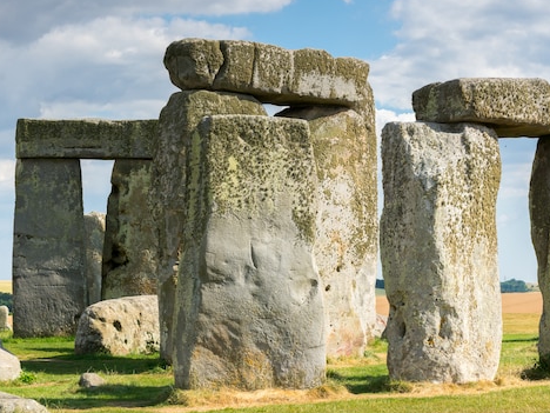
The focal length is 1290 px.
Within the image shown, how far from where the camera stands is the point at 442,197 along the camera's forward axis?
1413 cm

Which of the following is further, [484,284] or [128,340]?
[128,340]

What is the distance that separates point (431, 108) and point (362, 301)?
612cm

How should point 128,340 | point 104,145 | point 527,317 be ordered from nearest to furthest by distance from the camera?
point 128,340, point 104,145, point 527,317

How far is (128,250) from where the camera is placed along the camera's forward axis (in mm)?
26636

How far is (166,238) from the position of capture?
59.7ft

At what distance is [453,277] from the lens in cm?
1416

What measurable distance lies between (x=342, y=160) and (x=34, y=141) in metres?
7.98

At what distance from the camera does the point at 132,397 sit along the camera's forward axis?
46.6 feet

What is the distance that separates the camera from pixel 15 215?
25.8m

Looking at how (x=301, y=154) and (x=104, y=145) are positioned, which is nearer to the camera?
(x=301, y=154)

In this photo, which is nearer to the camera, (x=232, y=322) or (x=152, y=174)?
(x=232, y=322)

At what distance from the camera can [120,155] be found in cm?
2614

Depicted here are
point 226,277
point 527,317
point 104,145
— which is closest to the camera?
point 226,277

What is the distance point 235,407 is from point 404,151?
11.3ft

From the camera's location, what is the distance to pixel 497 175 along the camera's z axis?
586 inches

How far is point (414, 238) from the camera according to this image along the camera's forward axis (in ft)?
46.4

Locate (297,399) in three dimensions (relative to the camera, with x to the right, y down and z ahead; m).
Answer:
(0.24, 2.00, 13.35)

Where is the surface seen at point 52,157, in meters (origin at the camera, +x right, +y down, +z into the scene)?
(-4.41, -0.98, 25.67)

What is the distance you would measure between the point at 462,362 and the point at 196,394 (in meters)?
3.10

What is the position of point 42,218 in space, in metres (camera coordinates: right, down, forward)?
(-4.61, 0.23, 25.75)

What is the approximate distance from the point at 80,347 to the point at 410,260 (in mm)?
7663

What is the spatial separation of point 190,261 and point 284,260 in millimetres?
971
